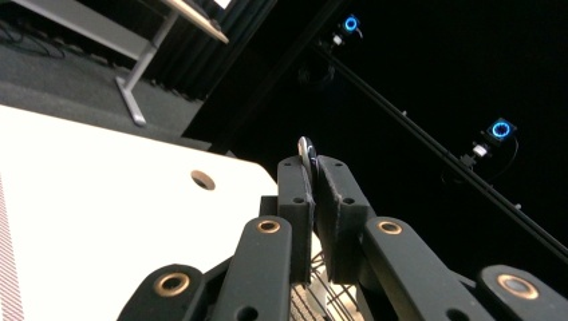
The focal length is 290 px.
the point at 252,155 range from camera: 1.8 m
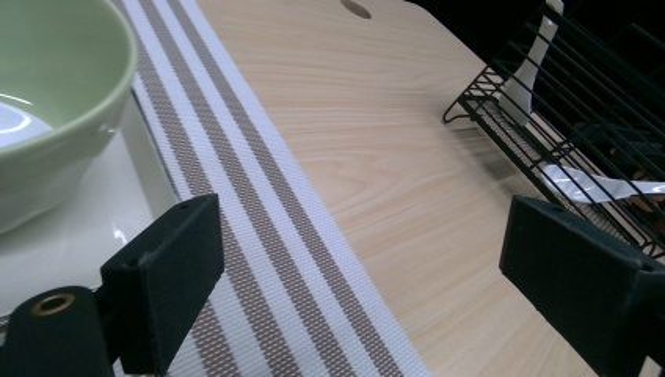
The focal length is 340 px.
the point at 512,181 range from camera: 0.3 m
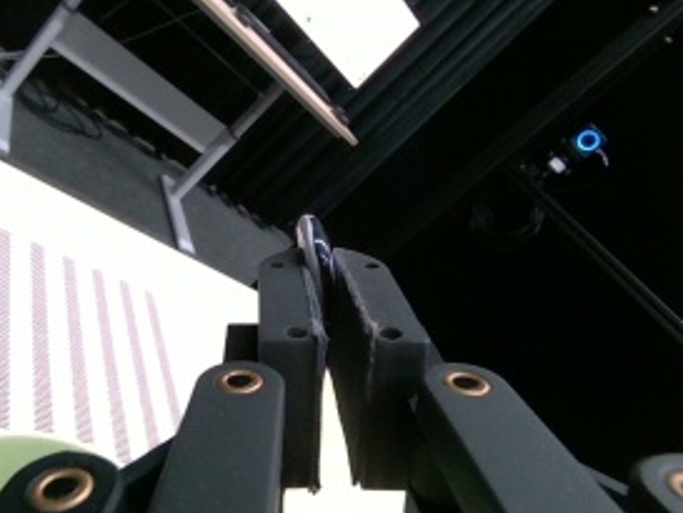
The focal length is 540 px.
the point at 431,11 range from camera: 2.4 m
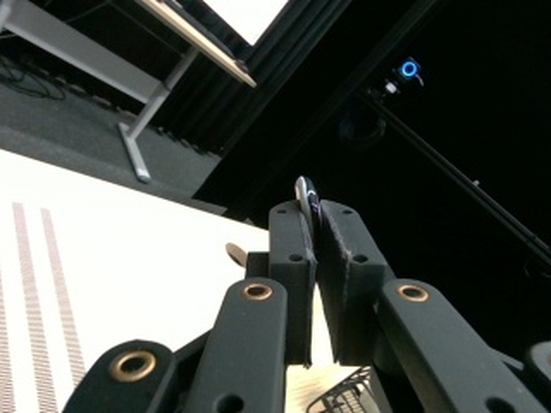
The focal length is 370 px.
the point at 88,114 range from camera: 1.9 m
